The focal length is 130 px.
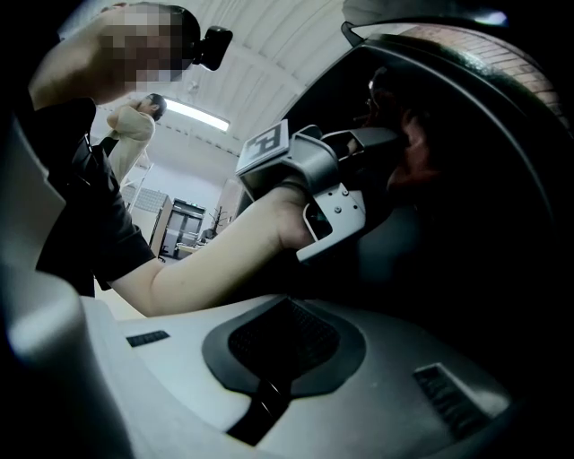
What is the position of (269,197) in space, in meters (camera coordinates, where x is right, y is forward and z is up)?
(-0.019, 0.133, 0.030)

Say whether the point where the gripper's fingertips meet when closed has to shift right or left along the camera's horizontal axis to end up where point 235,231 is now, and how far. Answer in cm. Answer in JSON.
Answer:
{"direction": "left", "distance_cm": 5.1}

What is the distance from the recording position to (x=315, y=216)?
115 mm

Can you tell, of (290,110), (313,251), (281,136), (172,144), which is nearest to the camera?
(313,251)

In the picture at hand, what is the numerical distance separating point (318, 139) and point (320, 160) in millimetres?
41

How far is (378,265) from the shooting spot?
303 mm

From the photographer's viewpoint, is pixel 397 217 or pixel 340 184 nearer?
pixel 340 184

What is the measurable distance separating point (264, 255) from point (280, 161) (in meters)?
0.095

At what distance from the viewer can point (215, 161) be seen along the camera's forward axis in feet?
8.828

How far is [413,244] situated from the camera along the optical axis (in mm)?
246

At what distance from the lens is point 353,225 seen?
0.292 ft

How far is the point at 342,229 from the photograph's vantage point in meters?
0.090

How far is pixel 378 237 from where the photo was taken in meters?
0.321

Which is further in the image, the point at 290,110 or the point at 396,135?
the point at 290,110

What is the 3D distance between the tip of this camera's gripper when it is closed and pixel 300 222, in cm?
6.2

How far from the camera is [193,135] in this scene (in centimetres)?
209.9

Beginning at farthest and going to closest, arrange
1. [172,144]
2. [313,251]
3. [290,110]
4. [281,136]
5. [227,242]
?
[172,144], [290,110], [227,242], [281,136], [313,251]

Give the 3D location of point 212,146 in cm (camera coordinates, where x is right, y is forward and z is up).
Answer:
(-160.9, 239.0, 172.3)

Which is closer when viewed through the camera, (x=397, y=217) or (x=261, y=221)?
(x=261, y=221)

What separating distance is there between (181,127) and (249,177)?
10.672ft

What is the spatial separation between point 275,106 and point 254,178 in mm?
2266

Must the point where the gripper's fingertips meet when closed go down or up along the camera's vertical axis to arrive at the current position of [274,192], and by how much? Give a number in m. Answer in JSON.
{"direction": "up", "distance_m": 0.088}

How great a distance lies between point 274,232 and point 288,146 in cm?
8.0

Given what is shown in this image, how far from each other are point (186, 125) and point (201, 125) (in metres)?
0.314

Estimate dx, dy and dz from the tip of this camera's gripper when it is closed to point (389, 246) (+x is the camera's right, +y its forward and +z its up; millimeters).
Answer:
(261, 185, 7)

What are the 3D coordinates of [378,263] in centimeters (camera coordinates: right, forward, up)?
(23.1, 30.5, -9.1)

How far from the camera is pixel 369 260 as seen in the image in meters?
0.324
